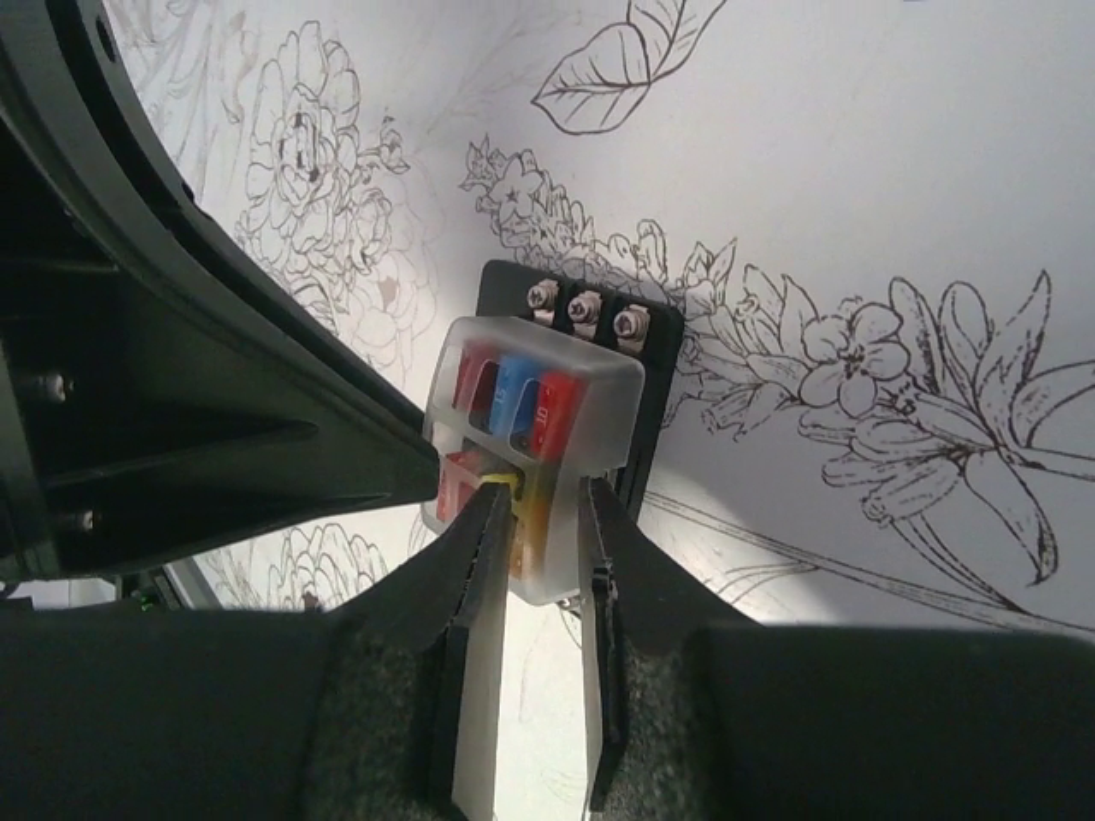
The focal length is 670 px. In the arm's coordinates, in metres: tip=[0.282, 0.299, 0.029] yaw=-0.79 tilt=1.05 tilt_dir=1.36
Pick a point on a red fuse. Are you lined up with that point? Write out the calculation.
Red fuse: at (560, 392)
Where the gripper would land if it went straight down: (532, 494)
Gap right in the image ≈ 0.006 m
Gap up in the image ≈ 0.023 m
Image right, in the arm's axes = (cos(yaw), sin(yaw)) = (cos(-0.79), sin(-0.79)) = (0.704, -0.710)
Image up, in the arm's axes = (-sin(yaw), cos(yaw)) = (0.710, 0.704)
Move = gap right * image right + gap up * image up = 0.006 * (0.704, -0.710) + 0.023 * (0.710, 0.704) = (0.021, 0.012) m
Goal = tip + move = (0.282, 0.299) + (0.021, 0.012) = (0.303, 0.311) m
Distance to move = sqrt(0.021^2 + 0.012^2) = 0.024 m
Lined up (within 0.02 m)? 0.024 >= 0.02, so no
